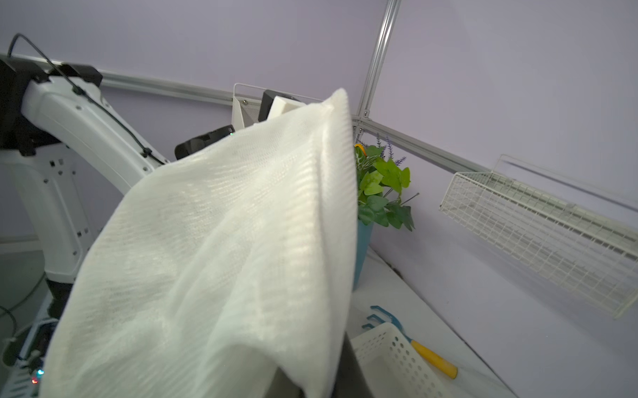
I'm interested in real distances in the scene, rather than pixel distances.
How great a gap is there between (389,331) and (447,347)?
8.04 inches

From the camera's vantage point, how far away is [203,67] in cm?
59.5

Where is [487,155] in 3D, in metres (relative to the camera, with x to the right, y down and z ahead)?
(0.394, -0.097, 0.557)

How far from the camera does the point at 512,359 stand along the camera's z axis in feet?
1.768

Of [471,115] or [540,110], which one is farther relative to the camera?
[471,115]

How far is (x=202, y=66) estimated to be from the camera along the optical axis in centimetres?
59.4

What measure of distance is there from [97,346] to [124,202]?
70 mm

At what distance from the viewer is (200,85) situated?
0.610 meters

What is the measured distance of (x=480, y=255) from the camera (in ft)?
1.915

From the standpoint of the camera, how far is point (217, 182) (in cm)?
13.3

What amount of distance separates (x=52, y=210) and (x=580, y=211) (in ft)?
2.745

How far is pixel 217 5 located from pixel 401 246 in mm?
804

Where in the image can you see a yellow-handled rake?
[432,358]

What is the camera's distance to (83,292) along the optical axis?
126mm

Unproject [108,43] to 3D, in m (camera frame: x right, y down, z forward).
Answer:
(-0.456, -0.314, 0.493)

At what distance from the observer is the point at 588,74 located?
41.8 centimetres

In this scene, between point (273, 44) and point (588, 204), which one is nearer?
point (588, 204)

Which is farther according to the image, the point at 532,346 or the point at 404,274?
the point at 404,274
